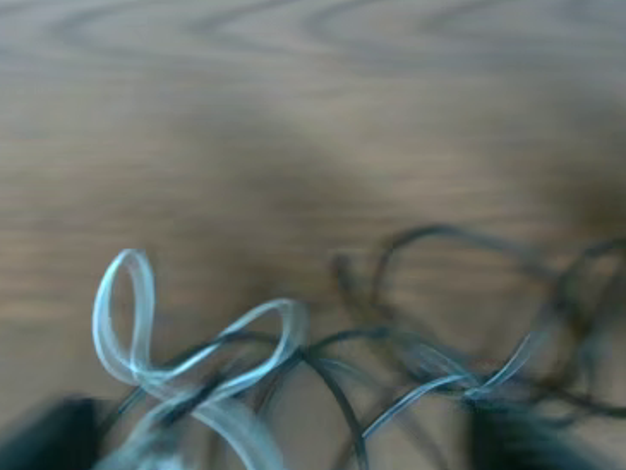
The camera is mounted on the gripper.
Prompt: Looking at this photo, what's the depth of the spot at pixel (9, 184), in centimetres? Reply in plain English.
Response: Measured from the camera, the spot at pixel (9, 184) is 36.8 centimetres away.

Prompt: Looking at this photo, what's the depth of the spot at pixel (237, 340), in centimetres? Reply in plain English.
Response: Measured from the camera, the spot at pixel (237, 340) is 34.2 centimetres away.

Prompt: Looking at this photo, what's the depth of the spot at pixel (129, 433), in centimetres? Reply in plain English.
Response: Measured from the camera, the spot at pixel (129, 433) is 30.9 centimetres away.

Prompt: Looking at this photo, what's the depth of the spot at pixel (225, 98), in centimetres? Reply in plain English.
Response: Measured from the camera, the spot at pixel (225, 98) is 42.4 centimetres away.

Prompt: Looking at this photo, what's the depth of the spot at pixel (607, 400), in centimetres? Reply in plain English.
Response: Measured from the camera, the spot at pixel (607, 400) is 35.6 centimetres away.

